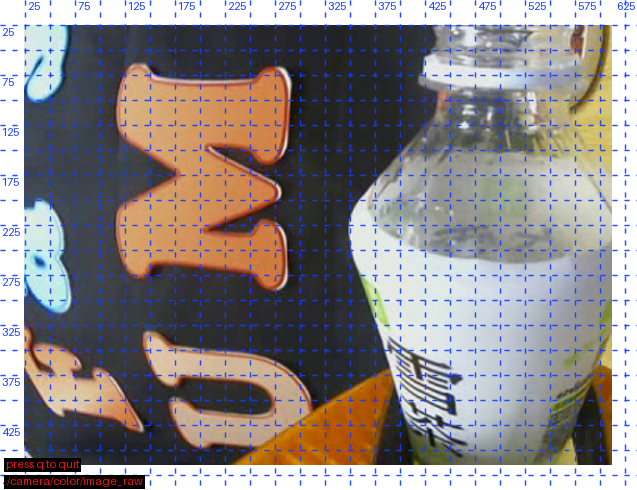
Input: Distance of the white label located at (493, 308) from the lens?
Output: Approx. 3.0 inches
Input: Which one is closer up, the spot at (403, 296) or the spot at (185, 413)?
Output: The spot at (403, 296)
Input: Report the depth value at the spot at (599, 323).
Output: Approx. 3.2 inches
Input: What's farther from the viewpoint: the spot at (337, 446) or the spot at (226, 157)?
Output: The spot at (226, 157)
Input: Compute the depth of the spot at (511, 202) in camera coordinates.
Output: Approx. 3.0 inches
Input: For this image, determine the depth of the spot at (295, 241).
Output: Approx. 29.5 inches
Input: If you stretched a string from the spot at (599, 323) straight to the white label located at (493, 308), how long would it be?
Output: Approx. 1.0 inches
